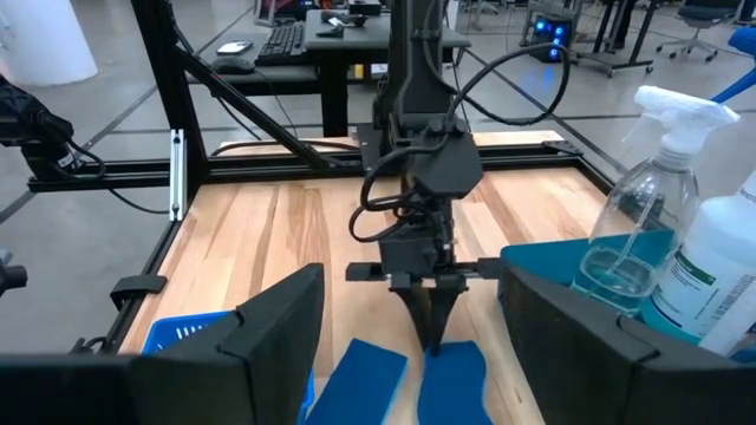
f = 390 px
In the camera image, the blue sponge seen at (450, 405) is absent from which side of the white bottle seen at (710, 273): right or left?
right
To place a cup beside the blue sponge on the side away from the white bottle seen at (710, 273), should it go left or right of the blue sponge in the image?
left
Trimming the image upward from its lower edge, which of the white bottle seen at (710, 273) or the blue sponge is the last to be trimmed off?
the white bottle
